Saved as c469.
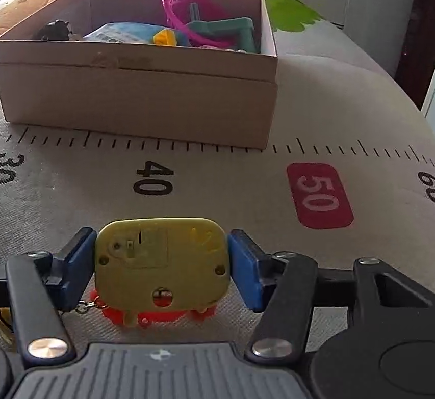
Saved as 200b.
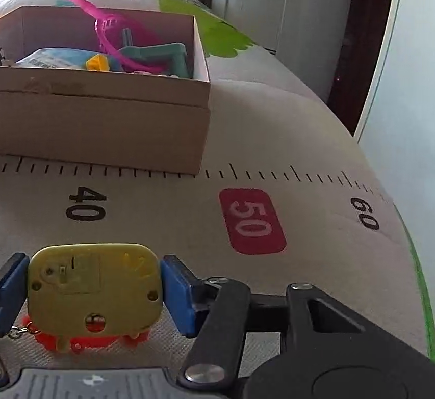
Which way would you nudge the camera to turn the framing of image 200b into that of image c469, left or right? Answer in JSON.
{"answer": "left"}
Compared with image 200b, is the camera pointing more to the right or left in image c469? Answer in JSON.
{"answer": "left"}
